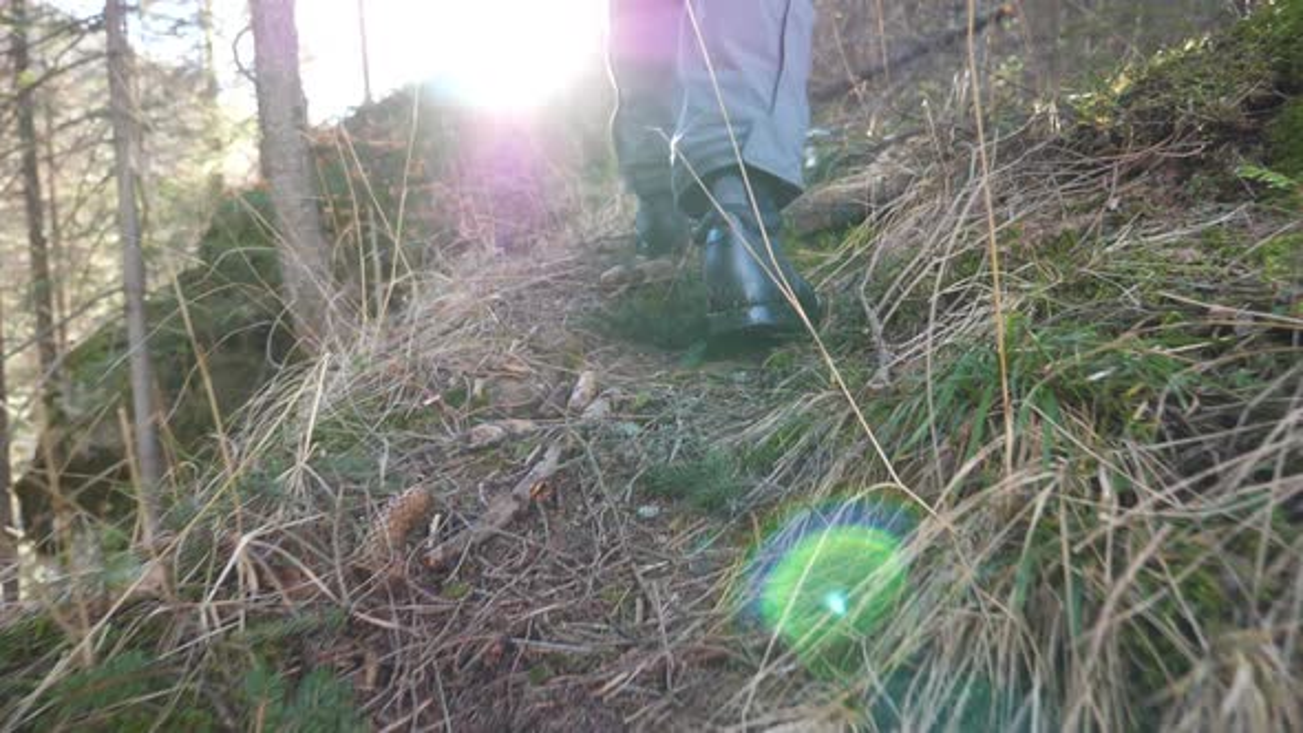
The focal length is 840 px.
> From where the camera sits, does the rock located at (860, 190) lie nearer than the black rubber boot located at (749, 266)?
nope
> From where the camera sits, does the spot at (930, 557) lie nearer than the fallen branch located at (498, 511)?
yep
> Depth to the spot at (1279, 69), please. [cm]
89.8 cm.
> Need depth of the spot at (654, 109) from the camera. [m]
1.342 m from the camera.
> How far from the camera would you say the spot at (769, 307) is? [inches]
Somewhere near 37.6 in.
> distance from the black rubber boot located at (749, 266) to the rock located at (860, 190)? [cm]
Straight line: 35.1 cm.
